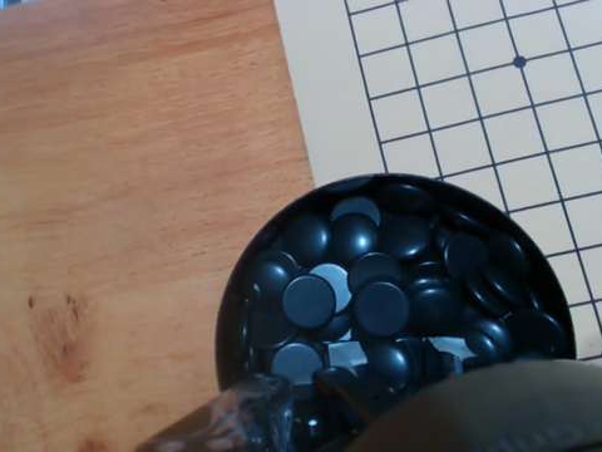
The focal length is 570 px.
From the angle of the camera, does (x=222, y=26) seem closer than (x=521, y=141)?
No

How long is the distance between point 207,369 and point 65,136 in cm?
13.9

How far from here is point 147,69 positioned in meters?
0.291

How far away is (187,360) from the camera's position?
26.1cm

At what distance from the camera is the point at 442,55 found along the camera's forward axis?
27.3 cm

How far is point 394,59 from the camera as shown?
0.904 feet

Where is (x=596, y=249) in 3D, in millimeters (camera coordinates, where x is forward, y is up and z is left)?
(249, -10, -129)

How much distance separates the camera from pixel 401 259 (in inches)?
8.72

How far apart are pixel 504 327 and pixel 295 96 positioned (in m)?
0.145

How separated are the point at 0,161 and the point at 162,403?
0.149 metres

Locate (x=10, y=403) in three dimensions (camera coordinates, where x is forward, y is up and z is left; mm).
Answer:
(268, -84, 137)

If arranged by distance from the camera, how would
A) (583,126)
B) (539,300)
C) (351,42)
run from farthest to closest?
(351,42), (583,126), (539,300)

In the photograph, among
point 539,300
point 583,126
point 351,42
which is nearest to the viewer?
point 539,300

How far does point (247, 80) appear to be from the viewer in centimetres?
28.3

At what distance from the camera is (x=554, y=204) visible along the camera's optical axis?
0.255 metres

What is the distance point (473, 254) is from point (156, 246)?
0.481 feet

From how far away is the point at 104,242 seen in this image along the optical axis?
0.908ft

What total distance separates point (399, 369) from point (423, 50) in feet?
0.501

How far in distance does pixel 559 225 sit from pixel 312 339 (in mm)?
122

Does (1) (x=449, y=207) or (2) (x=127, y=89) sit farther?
(2) (x=127, y=89)

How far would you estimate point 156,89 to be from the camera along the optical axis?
0.288 m

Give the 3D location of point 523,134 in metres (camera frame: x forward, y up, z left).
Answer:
(0.262, 0.042, -0.102)

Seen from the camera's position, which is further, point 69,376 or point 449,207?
point 69,376
